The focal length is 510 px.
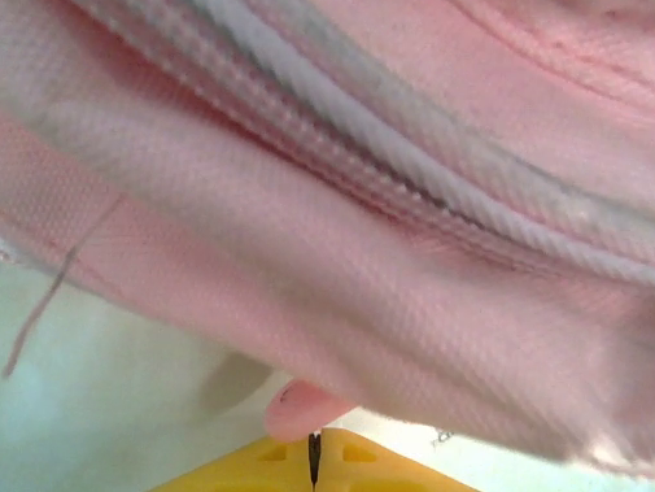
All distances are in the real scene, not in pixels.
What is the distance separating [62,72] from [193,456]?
67 mm

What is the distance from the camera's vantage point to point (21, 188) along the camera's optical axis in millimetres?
68

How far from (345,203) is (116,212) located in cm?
3.1

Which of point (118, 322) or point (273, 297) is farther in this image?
point (118, 322)

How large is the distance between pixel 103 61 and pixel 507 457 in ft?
0.346

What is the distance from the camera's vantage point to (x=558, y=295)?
0.073 m

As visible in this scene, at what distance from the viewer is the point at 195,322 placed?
70 millimetres

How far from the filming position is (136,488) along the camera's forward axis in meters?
0.087

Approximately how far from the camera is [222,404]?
0.094 metres

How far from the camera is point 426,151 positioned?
0.065 m

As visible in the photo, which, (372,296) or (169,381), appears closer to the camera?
(372,296)

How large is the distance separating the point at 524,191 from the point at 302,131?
3.0 cm

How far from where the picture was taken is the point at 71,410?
86mm

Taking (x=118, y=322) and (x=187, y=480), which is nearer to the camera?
(x=187, y=480)

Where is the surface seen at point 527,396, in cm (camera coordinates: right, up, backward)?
(2.5, -1.9, -6.3)

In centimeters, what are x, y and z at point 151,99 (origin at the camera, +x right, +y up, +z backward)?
(-2.1, 1.8, -6.2)

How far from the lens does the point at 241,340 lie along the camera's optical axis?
68 mm

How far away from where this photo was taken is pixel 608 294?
0.248 ft

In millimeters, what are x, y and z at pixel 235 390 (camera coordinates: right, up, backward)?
(-17, -27, -95)

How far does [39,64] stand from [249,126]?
0.085 ft
